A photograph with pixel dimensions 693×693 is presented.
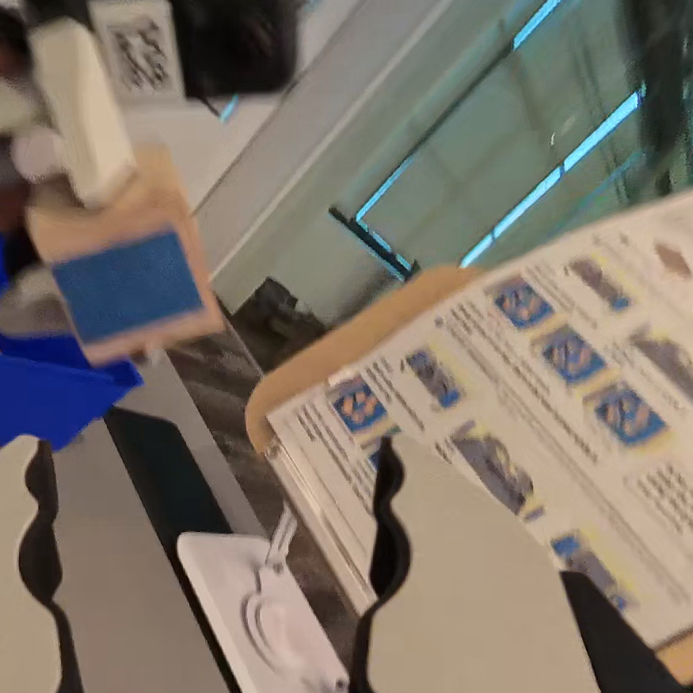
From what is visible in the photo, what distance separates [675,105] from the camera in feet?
18.53

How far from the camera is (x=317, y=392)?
0.54m

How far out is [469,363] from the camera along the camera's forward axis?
521mm

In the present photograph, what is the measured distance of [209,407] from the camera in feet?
8.77

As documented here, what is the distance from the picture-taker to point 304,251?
455.6cm

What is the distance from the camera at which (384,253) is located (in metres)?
5.05

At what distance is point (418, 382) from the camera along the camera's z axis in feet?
1.71

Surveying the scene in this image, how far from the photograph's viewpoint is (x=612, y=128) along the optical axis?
5780 millimetres

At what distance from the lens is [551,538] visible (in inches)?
17.45

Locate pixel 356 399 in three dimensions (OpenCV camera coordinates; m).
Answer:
(0.004, 0.048, 0.524)
